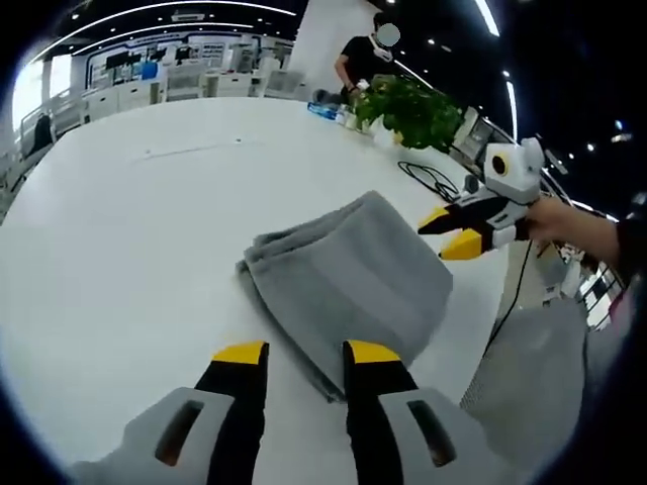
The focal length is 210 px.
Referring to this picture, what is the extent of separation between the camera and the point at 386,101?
0.547 m

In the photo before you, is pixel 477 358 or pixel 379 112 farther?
pixel 379 112

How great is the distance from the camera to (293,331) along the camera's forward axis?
0.158 m

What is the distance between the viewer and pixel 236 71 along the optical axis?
225.3 cm

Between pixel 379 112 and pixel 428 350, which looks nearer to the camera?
pixel 428 350

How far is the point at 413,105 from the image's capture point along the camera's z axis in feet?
1.690

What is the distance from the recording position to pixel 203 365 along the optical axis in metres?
0.133

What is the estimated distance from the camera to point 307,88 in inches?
94.18

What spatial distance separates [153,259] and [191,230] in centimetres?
5.8

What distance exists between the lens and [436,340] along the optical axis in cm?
20.9

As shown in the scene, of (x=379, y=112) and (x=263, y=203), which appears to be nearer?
(x=263, y=203)

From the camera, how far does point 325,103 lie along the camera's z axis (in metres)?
0.768

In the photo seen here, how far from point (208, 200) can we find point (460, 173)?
1.324 m

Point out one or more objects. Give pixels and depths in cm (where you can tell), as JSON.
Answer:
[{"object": "towel", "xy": [349, 283]}, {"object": "white table", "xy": [131, 233], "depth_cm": 18.4}]

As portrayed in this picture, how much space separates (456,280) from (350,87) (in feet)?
4.717

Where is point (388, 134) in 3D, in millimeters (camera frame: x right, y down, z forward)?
(260, -396, 661)

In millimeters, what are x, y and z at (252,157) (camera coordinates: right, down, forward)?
(-121, -169, 372)

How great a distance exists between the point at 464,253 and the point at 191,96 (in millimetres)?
2756
